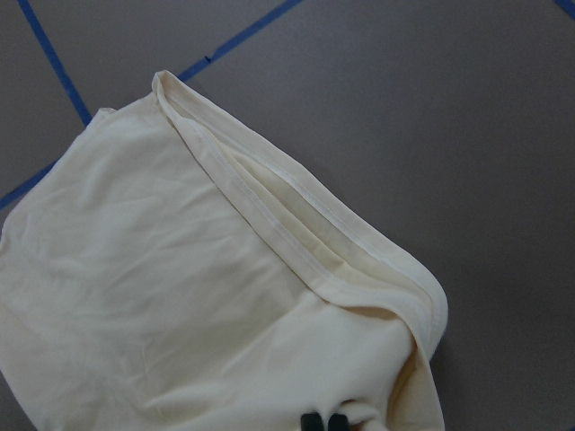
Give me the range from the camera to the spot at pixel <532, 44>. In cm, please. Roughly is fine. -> Roughly 33 centimeters.
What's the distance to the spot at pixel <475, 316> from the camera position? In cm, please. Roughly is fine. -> Roughly 29 centimeters.
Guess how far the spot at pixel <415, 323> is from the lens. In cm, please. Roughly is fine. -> Roughly 25 centimeters.
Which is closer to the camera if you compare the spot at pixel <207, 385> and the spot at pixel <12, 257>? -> The spot at pixel <207, 385>.
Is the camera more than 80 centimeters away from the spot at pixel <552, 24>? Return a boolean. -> False
